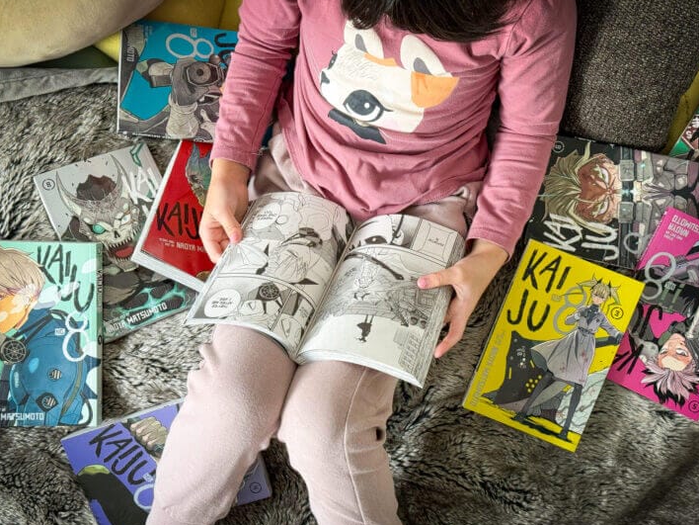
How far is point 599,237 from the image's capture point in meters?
0.94

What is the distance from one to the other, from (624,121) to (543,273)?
241 millimetres

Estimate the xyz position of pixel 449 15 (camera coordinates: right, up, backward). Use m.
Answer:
(0.10, 0.25, -0.64)

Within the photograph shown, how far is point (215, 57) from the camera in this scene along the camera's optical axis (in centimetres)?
98

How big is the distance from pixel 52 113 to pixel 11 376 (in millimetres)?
389

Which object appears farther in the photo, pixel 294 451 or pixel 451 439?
pixel 451 439

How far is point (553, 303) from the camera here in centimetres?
93

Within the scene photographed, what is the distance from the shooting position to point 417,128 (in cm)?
81

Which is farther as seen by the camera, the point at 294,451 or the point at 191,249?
the point at 191,249

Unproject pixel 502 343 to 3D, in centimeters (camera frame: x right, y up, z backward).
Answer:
(22, -12, -92)

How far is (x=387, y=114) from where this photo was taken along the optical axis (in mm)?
799

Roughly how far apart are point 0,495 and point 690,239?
3.37 feet

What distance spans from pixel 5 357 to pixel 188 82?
477mm

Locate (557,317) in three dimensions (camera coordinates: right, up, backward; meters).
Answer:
(0.30, -0.08, -0.92)

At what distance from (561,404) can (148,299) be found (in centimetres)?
62

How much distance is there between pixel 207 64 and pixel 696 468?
3.12ft

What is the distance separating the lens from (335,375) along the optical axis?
0.73 meters

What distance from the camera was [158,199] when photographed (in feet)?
3.06

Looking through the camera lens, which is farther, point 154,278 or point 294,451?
point 154,278

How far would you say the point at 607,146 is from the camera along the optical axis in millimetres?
939

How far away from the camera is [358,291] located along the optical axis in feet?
2.49
